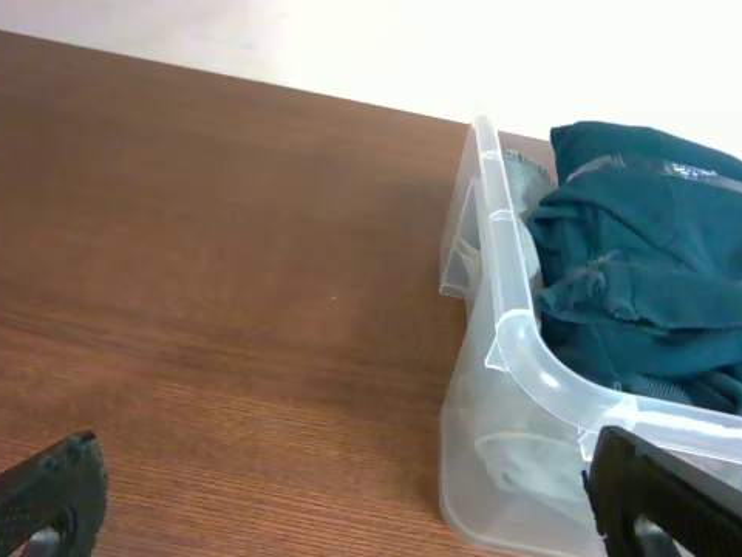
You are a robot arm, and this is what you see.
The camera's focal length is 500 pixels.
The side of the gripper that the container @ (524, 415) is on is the right.
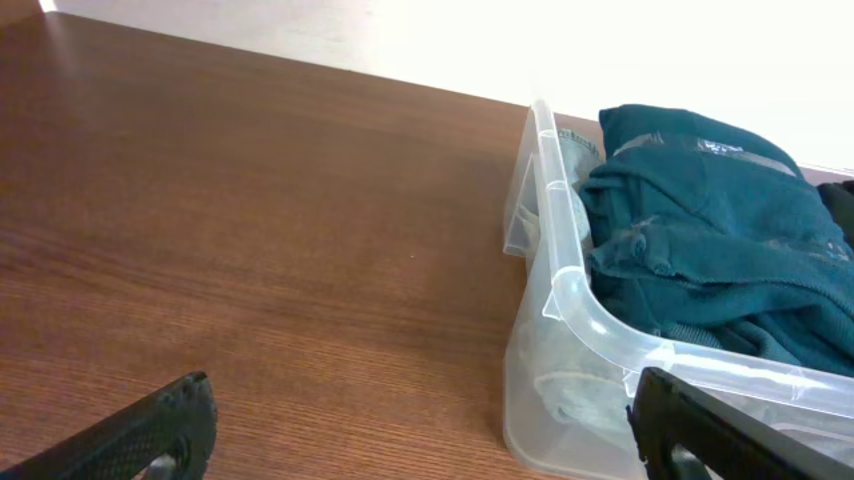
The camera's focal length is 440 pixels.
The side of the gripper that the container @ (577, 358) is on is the right.
